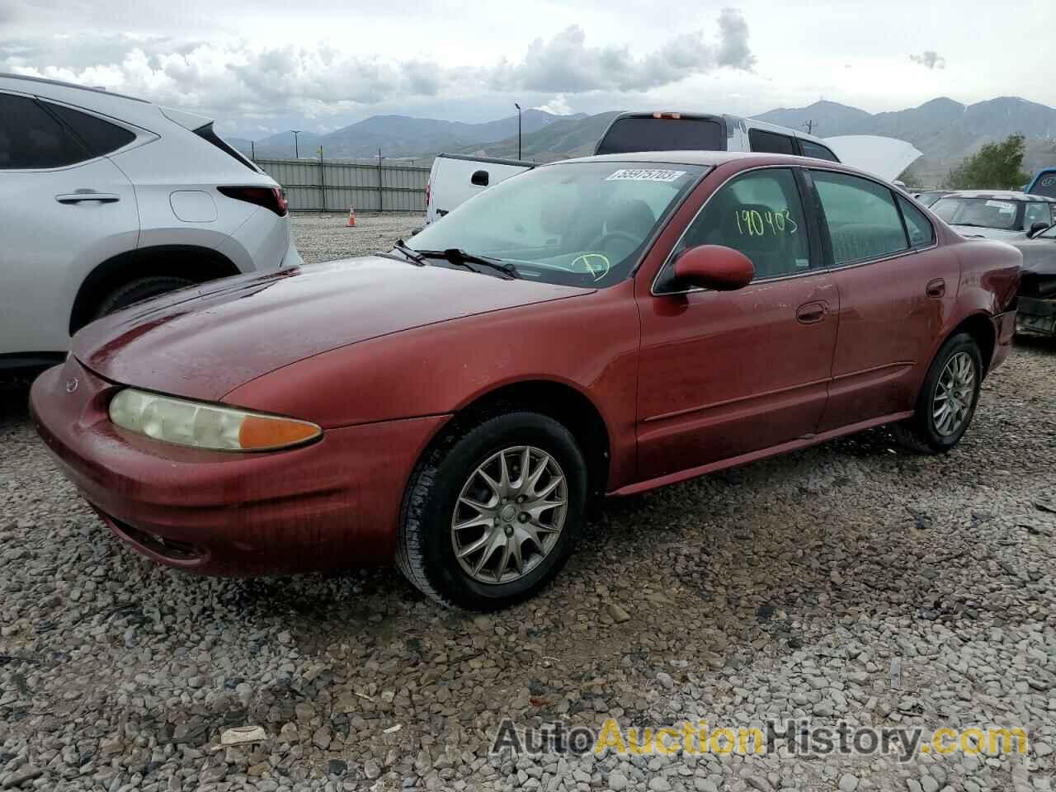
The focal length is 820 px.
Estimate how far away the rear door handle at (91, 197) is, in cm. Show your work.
Edge pixels: (55, 198), (118, 195)
Physical size ≈ 31.9 cm
Size in pixels = sqrt((118 - 55)^2 + (198 - 195)^2) = 63 px
Depth = focal length * physical size / size in pixels = 820 * 31.9 / 63 = 415.2 cm
